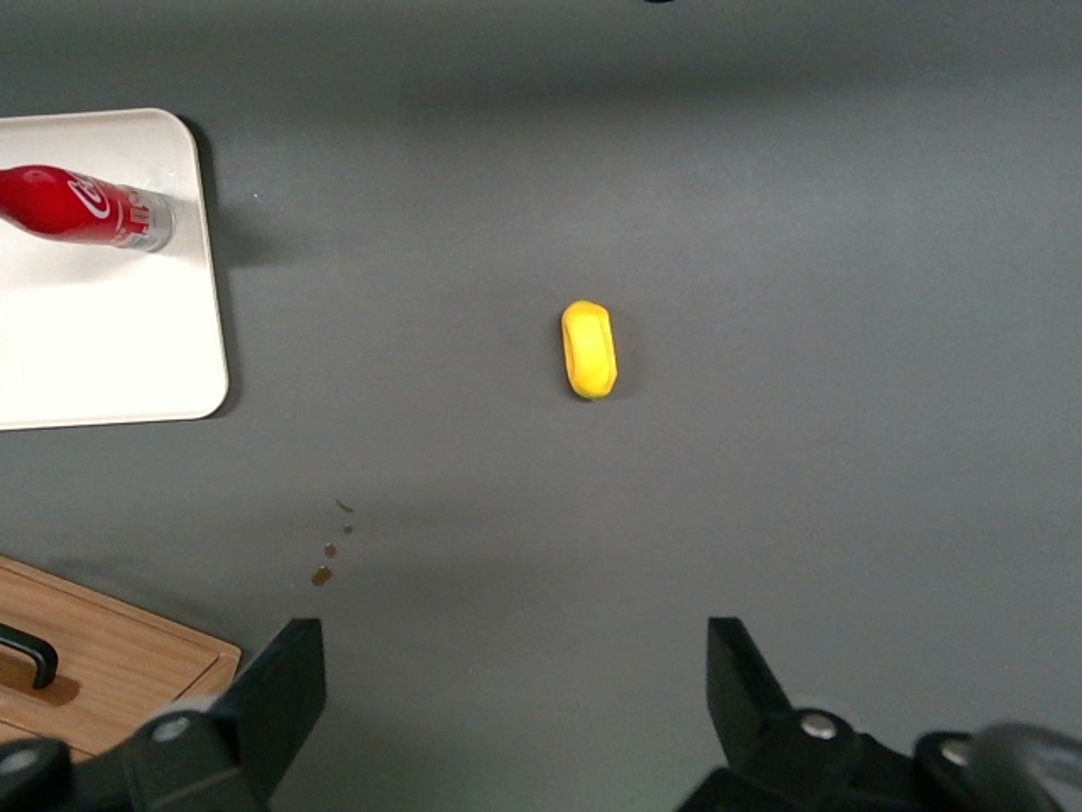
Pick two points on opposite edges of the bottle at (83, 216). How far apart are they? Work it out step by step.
Real size ≈ 4.9 cm
Opposite edges: (77, 243), (92, 177)
Apparent size = √((92 − 77)² + (243 − 177)²) = 68 px
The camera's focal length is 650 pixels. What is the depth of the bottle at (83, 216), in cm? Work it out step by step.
Depth = focal length × real size / apparent size = 650 × 4.9 / 68 = 46.8 cm
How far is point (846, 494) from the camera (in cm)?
59.7
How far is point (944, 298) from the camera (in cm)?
56.9
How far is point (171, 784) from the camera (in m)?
0.081
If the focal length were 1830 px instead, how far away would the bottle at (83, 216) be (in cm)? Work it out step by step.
Depth = focal length × real size / apparent size = 1830 × 4.9 / 68 = 131.9 cm
